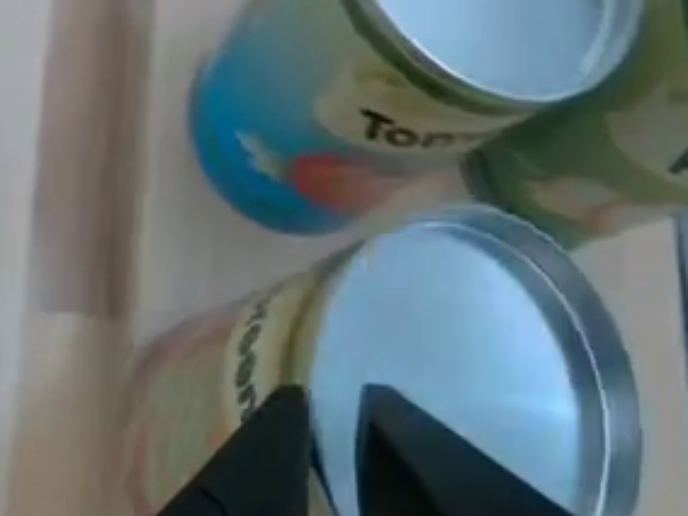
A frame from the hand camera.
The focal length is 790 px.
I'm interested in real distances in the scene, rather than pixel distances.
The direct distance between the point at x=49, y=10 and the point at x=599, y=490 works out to 0.225 meters.
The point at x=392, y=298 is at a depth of 0.122 meters.
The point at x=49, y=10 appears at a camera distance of 0.259 meters.
